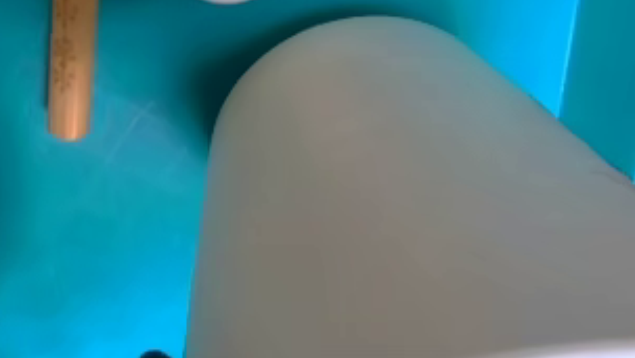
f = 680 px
(1) For point [260, 283] and point [386, 99], whose distance to the camera is larger? Reply in plain English.
Solution: It's point [386, 99].
(2) From this vantage point, how far off is point [1, 262]? Reply in plain English.
Solution: The depth is 14.1 centimetres.
(3) Tell me the distance between the camera and point [200, 17]. Reply in plain English.
Solution: That's 12.0 centimetres.
(4) Depth to point [311, 28], please. Reply in plain English.
Solution: 12.8 centimetres from the camera.
(5) I'm trying to figure out if point [40, 84] or point [290, 287] is closer to the camera. Which? Reply in plain English.
Solution: That's point [290, 287].
